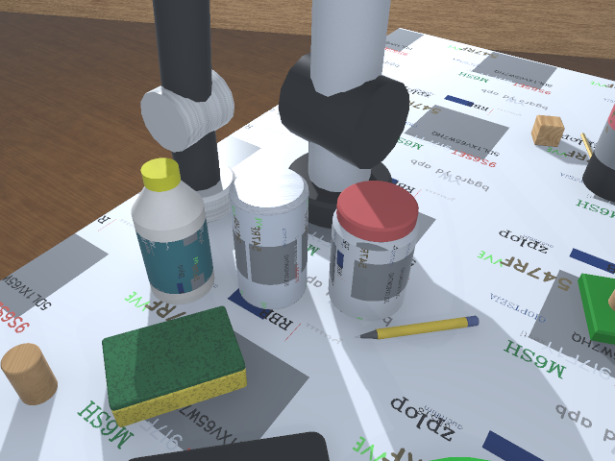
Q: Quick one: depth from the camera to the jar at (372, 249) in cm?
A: 41.5 cm.
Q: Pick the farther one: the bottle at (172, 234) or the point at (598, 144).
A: The point at (598, 144).
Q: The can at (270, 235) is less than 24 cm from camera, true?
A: No.
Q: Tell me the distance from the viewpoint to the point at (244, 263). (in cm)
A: 45.5 cm.
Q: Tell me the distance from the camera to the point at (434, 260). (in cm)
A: 54.1 cm.
